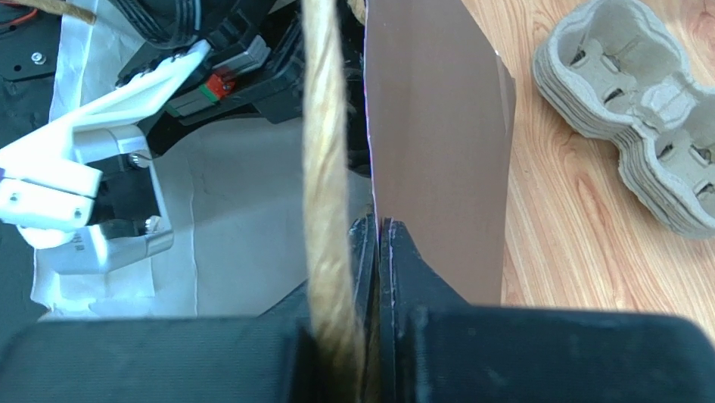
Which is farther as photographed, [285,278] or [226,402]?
[285,278]

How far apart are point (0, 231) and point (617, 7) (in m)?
0.543

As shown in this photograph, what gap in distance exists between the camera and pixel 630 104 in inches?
15.08

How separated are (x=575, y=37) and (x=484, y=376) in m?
0.429

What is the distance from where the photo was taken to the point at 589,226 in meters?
0.429

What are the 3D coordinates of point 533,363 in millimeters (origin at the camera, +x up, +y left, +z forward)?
(-11, -12, 32)

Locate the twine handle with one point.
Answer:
(324, 133)

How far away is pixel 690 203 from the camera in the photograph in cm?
35.3

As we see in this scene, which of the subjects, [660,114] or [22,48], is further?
[22,48]

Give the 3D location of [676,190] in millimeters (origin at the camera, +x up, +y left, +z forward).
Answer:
(8, -239, 354)

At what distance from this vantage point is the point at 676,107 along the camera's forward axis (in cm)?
36.8

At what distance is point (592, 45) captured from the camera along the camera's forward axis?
0.418 metres

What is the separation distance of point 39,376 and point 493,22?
1.622 feet

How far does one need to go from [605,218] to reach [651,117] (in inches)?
4.06

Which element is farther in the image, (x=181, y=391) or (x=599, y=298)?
(x=599, y=298)

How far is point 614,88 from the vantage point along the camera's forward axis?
0.412 m

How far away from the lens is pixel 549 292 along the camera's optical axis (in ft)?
1.369

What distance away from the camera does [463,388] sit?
0.032m
